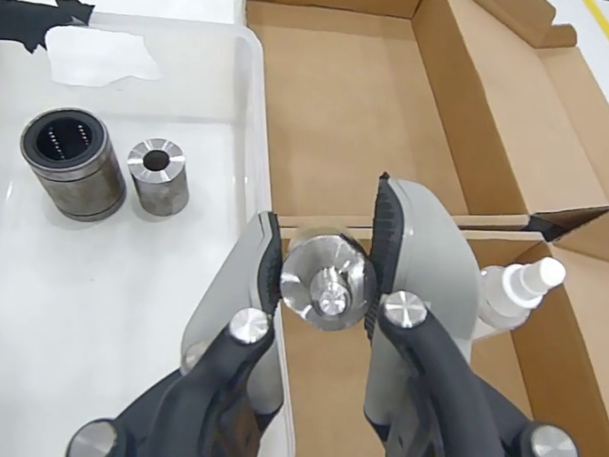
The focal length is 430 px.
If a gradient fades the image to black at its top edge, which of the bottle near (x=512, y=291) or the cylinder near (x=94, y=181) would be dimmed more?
the cylinder

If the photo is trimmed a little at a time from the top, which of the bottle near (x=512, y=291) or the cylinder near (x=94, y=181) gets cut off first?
the cylinder

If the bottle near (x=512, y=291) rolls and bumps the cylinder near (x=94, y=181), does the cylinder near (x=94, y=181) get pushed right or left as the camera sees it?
left

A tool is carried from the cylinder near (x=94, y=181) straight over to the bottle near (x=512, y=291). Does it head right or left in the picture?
right

